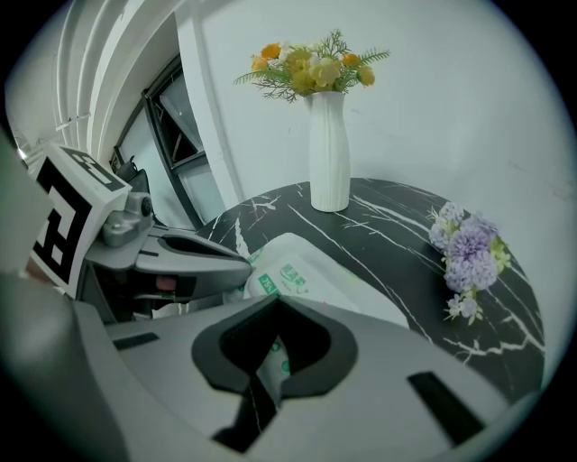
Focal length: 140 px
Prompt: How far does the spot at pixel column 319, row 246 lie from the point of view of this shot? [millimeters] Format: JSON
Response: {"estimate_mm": 222}

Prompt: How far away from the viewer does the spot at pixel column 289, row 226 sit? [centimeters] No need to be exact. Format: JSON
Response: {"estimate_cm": 28}

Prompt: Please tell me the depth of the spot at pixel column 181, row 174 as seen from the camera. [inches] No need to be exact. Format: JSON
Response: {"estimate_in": 46}

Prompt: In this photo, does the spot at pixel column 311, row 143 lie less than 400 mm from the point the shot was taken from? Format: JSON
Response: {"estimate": true}

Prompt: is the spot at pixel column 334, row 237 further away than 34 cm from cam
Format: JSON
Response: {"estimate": false}

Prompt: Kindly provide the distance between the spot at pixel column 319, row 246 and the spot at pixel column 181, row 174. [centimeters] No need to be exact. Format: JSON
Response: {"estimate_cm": 158}

